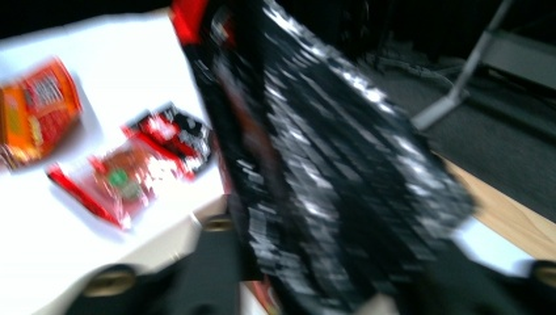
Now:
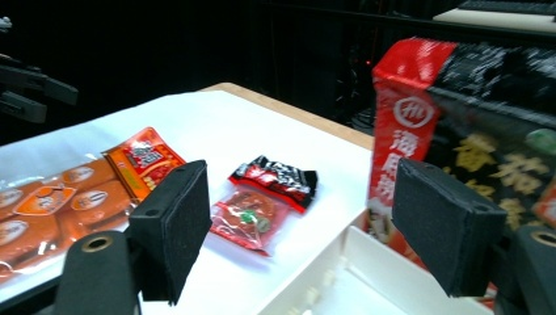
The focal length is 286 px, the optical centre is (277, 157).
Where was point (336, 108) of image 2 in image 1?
[339, 45]
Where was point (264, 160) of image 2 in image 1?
[171, 114]
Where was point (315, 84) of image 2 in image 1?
[318, 16]
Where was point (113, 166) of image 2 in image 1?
[2, 104]
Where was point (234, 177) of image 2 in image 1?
[131, 130]
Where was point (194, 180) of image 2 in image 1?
on the gripper
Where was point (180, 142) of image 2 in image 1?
[96, 80]
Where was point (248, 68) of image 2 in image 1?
out of view
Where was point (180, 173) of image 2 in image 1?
on the gripper
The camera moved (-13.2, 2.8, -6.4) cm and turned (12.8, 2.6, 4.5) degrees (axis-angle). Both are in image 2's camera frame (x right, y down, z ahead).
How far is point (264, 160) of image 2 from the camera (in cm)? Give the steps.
Same point in image 1: (171, 114)
Lens distortion: small
Without the rotation = (171, 114) rotated by (-12.8, -2.6, -4.5) degrees = (156, 187)
Shift in x = 156 − 264 = -108 px
Pixels from centre = 156 − 277 = -121 px
Depth = (focal length × move right − pixels from centre × move ahead) ÷ shift = (286 × (-13.2) − (-121) × (-6.4)) ÷ (-108) = (-3775.2 − 774.4) ÷ (-108) = -4549.6 ÷ (-108) = 42.1 cm
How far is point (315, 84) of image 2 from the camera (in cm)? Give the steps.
Same point in image 1: (318, 16)
Lens distortion: small
Without the rotation = (318, 16) rotated by (-12.8, -2.6, -4.5) degrees = (294, 87)
Shift in x = 294 − 315 = -21 px
Pixels from centre = 294 − 277 = 17 px
Depth = (focal length × move right − pixels from centre × move ahead) ÷ shift = (286 × (-13.2) − 17 × (-6.4)) ÷ (-21) = (-3775.2 − (-108.8)) ÷ (-21) = -3666.4 ÷ (-21) = 174.6 cm
